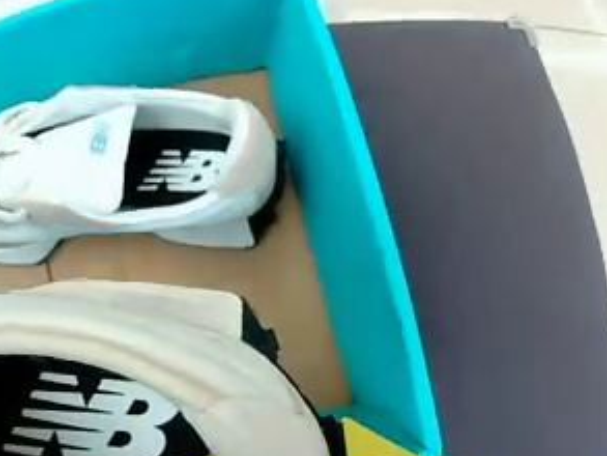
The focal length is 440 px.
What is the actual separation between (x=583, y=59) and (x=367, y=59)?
5.174ft

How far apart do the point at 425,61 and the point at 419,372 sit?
31.2 centimetres

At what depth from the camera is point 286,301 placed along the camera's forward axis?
0.329 meters

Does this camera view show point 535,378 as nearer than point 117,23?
No

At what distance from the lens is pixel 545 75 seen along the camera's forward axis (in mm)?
427

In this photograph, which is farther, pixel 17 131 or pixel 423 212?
pixel 423 212

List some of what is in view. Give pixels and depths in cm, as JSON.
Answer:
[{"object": "shoebox", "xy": [359, 249], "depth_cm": 23.7}]

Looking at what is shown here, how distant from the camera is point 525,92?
0.416 metres

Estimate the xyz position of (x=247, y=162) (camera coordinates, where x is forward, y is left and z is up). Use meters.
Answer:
(0.222, 0.029, 0.034)

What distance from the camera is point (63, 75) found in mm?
264

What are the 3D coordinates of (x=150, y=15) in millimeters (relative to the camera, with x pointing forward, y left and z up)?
(238, 95, 134)

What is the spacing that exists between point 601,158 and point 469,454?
1.470 meters

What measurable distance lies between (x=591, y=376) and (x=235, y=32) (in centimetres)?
47.4

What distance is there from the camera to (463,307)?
0.360 m

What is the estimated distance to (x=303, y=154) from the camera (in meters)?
0.303

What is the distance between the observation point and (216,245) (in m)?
0.316

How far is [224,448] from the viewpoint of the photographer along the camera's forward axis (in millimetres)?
74
